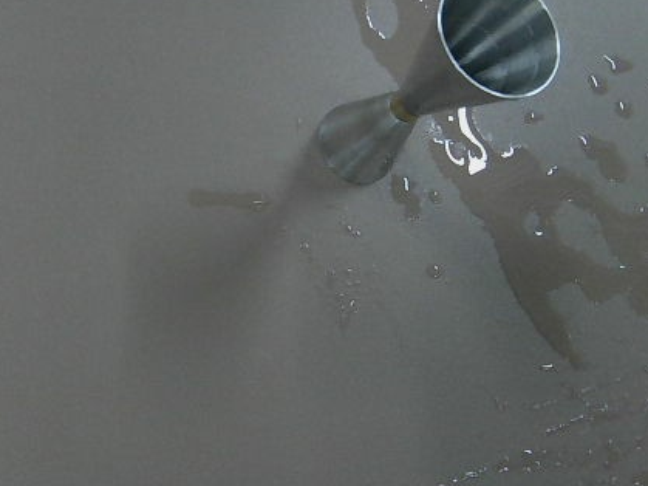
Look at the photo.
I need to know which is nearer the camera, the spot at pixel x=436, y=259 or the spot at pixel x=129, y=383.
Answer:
The spot at pixel x=129, y=383, it seems.
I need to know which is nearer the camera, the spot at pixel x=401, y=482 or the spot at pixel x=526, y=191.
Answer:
The spot at pixel x=401, y=482, it seems.
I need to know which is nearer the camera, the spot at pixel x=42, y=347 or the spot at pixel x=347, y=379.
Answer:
The spot at pixel x=42, y=347, it seems.
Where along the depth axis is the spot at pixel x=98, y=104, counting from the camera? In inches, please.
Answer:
About 12.1 inches from the camera.
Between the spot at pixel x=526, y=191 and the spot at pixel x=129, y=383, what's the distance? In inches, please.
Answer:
It's about 8.7 inches.
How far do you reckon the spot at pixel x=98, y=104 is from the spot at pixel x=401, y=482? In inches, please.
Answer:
roughly 8.3 inches
